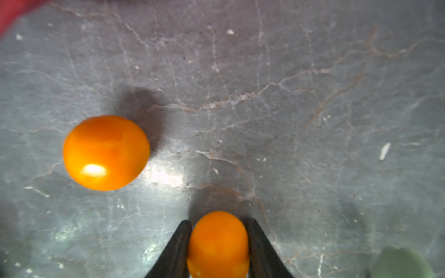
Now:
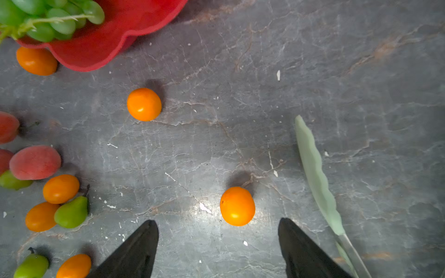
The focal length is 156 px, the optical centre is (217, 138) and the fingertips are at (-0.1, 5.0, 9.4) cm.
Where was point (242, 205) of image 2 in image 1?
out of view
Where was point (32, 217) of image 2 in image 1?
out of view
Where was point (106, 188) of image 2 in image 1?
[29, 253]
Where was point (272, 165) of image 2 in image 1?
[320, 270]
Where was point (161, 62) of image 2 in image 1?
[158, 54]
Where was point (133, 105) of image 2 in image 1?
[77, 161]
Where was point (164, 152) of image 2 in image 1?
[147, 223]
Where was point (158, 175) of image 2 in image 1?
[131, 252]
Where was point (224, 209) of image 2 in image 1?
out of view
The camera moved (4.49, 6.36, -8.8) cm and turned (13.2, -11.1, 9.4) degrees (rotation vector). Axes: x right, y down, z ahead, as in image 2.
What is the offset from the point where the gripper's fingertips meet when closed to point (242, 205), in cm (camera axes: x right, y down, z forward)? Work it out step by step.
Same point in image 1: out of view, so can't triangulate
Depth ~ 13.7 cm
Right of the camera ~ 2.2 cm
Down from the camera ~ 5.5 cm
Offset = (right, down, depth) - fingertips = (2.2, 5.5, 13.7) - (-0.1, 5.0, 9.4) = (2.3, 0.5, 4.3) cm
Would the fingertips close on that exact spot? no
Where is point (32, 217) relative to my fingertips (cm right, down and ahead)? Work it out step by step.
Same point in image 1: out of view, so can't triangulate
Depth ~ 19.3 cm
Right of the camera ~ -23.0 cm
Down from the camera ~ 9.2 cm
Offset = (right, down, depth) - fingertips = (-23.0, 9.2, 19.3) - (-0.1, 5.0, 9.4) = (-22.9, 4.2, 9.9) cm
Would the fingertips close on that exact spot? no
